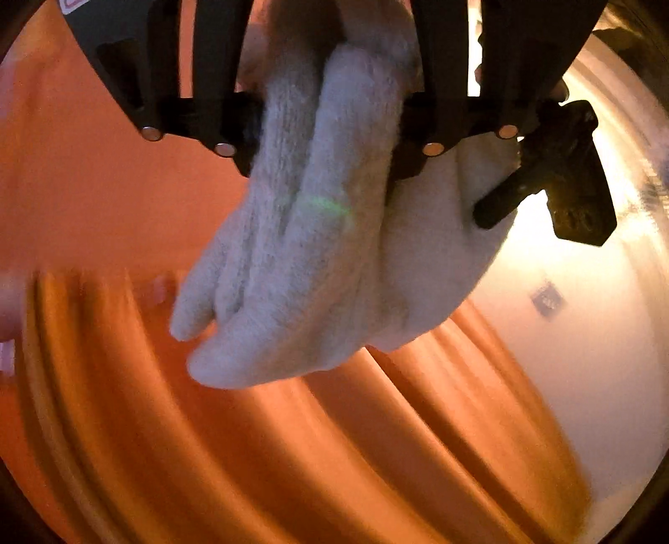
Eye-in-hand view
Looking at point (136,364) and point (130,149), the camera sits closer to point (130,149).
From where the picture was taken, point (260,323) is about 3.4 inches away.
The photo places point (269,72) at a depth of 2.6 inches.
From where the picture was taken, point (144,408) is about 9.5 inches away.
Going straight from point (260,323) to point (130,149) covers 11.8 inches.
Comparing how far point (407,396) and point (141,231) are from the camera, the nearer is point (141,231).
